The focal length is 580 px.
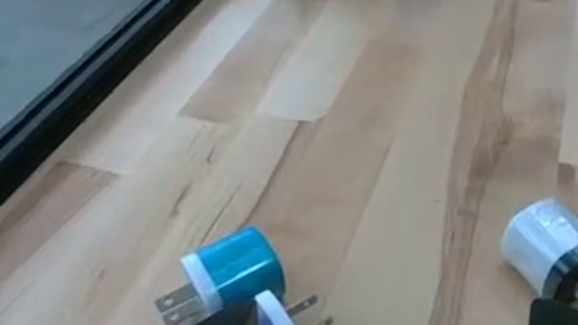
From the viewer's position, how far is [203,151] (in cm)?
33.4

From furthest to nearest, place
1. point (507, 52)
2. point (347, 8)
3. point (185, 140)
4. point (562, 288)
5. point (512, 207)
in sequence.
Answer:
point (347, 8)
point (507, 52)
point (185, 140)
point (512, 207)
point (562, 288)

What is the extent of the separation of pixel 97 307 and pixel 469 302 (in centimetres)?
16.3

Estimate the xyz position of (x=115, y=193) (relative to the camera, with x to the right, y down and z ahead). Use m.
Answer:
(-0.090, 0.017, 0.316)

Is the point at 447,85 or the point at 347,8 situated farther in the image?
the point at 347,8

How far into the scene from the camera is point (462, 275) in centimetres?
25.0

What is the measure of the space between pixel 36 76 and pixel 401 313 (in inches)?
78.03

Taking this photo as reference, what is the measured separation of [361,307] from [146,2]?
28.5 centimetres

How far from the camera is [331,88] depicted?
36.5 cm

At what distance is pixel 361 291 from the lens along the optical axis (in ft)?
0.82

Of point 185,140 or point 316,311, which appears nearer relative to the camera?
point 316,311

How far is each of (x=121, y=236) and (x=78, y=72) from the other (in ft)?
0.42

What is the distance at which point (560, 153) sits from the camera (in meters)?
0.30

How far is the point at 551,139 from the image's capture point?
0.31 meters

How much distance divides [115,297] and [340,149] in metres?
0.14

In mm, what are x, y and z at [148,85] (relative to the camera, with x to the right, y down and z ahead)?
(-88, -48, 387)

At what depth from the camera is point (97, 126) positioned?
0.36 meters

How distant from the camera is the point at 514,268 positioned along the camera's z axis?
249mm

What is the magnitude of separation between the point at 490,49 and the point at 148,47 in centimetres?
22.9

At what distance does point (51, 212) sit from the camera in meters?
0.31

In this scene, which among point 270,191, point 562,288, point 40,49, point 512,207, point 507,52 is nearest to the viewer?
point 562,288

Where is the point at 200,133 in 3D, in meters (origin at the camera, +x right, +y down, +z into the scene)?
(-0.050, -0.016, 0.345)

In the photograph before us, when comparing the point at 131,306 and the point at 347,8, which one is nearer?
the point at 131,306
